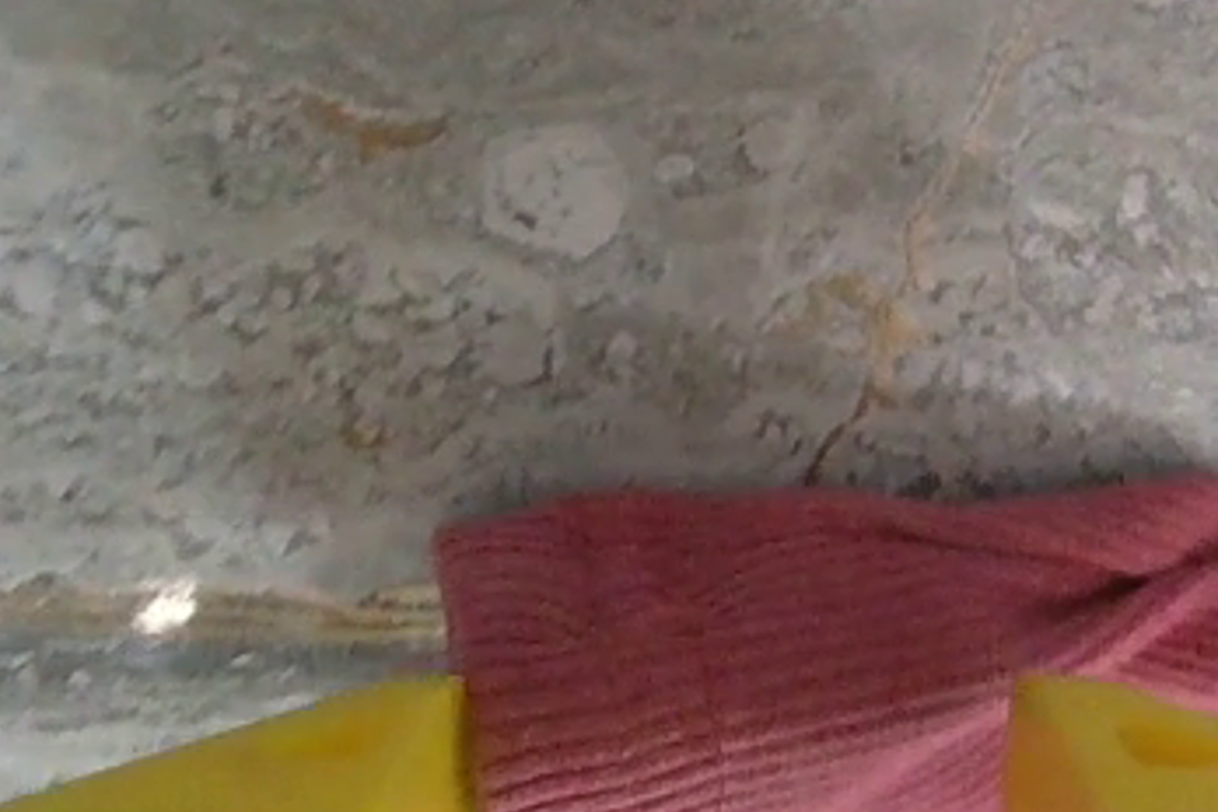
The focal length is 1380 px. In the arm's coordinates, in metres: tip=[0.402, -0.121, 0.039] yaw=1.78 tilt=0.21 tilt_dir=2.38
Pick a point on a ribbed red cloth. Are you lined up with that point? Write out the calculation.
Ribbed red cloth: at (743, 698)
Where the gripper would land: (724, 681)
Error right in the picture: about 0.002 m
Error up in the picture: about -0.002 m
Picture right, in the arm's axes = (cos(yaw), sin(yaw)) = (cos(1.78), sin(1.78)) = (-0.208, 0.978)
Picture up, in the arm's axes = (-sin(yaw), cos(yaw)) = (-0.978, -0.208)
Move = error right * picture right + error up * picture up = 0.002 * (-0.208, 0.978) + (-0.002) * (-0.978, -0.208) = (0.002, 0.002) m
New position = tip + move = (0.402, -0.121) + (0.002, 0.002) = (0.404, -0.119) m
Distance to move = sqrt(0.002^2 + 0.002^2) = 0.003 m
Lined up (within 0.02 m)? 0.003 < 0.02, so yes
